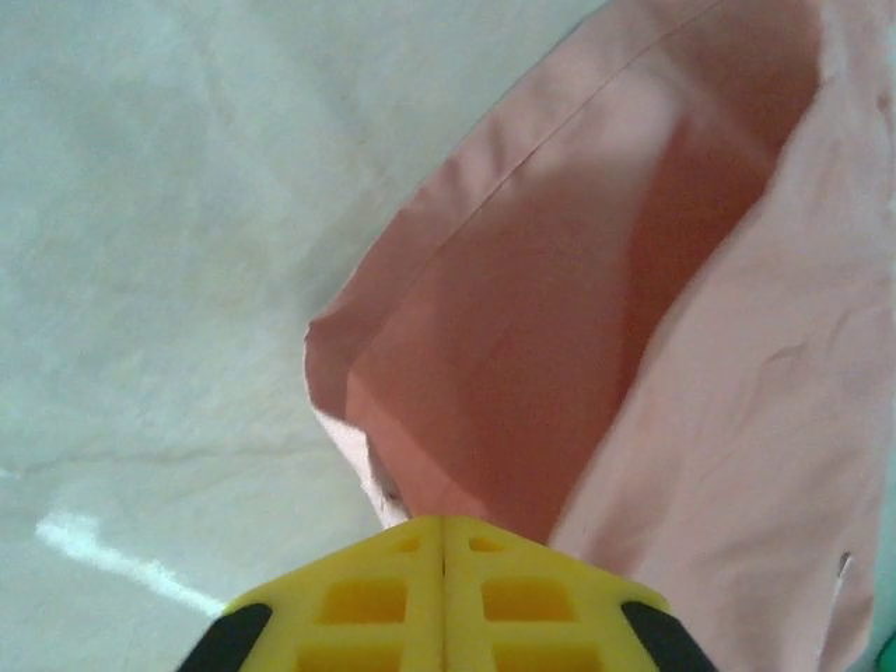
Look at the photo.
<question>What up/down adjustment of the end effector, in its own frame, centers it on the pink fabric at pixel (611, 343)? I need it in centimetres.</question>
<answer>2.6 down</answer>
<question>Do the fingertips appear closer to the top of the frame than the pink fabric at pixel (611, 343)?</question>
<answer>no</answer>
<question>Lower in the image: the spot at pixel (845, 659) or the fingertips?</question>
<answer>the spot at pixel (845, 659)</answer>
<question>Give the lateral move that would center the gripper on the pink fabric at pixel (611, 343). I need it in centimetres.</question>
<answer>6.8 to the right</answer>
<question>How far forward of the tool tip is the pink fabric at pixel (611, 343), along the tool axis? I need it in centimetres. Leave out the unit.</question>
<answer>12.8</answer>
